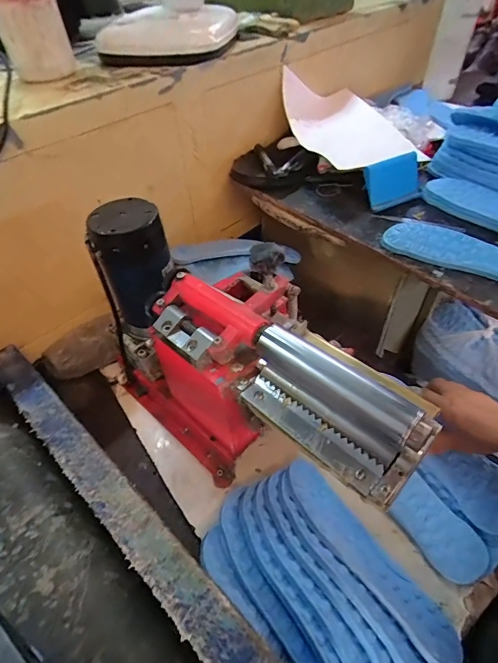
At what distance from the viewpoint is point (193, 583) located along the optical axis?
0.358m

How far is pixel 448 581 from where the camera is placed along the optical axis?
44.3cm

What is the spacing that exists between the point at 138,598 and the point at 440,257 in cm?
57.0

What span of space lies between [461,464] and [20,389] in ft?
1.925

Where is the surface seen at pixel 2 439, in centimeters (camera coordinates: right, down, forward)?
(-31.4, 13.7, 48.7)

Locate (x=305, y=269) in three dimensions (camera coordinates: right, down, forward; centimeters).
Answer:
(12.4, -13.6, 84.0)

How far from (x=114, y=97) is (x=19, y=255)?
258mm

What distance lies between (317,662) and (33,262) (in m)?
0.601

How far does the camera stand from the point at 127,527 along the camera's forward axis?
39.4cm

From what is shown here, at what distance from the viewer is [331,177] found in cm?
68.7

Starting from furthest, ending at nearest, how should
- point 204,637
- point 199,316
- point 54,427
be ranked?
point 54,427 > point 199,316 > point 204,637

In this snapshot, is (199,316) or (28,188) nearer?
(199,316)

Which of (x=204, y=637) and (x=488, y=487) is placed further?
(x=488, y=487)

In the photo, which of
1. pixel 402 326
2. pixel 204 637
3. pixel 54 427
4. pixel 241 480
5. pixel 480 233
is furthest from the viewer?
pixel 402 326

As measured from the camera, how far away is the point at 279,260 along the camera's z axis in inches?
15.20

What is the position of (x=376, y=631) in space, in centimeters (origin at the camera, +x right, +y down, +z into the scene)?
(12.8, 29.9, 38.0)

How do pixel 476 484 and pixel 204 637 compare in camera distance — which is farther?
pixel 476 484

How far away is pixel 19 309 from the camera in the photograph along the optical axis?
23.04 inches

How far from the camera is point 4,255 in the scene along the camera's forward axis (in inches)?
20.75

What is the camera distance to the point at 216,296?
16.86 inches

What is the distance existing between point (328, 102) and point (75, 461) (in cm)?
84.4

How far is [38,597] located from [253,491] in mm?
243

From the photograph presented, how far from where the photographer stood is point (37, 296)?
0.591 meters
